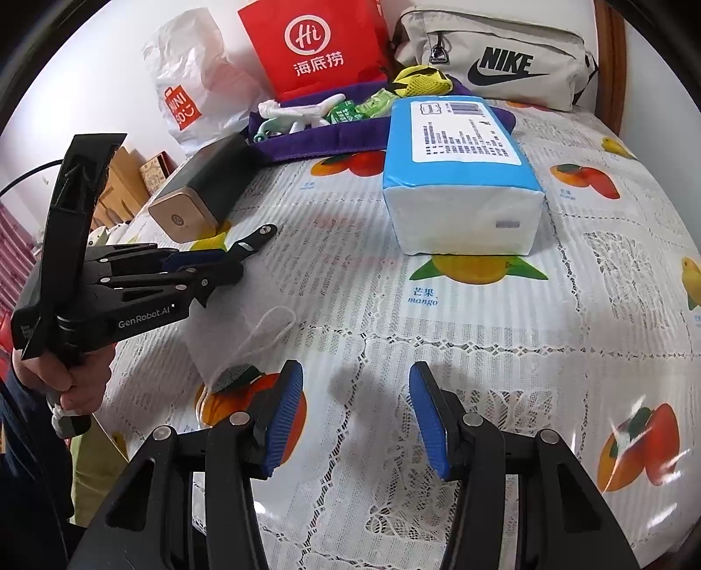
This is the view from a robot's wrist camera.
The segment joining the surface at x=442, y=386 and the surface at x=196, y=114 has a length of 59.0cm.
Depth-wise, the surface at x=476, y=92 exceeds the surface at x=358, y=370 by 17.3cm.
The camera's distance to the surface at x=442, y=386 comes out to 12.1cm.
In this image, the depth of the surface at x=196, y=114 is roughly 36.7cm.
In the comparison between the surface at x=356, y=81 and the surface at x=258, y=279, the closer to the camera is the surface at x=258, y=279.
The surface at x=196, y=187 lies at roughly 21.0cm from the camera.
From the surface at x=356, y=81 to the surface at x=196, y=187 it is 34.7cm.
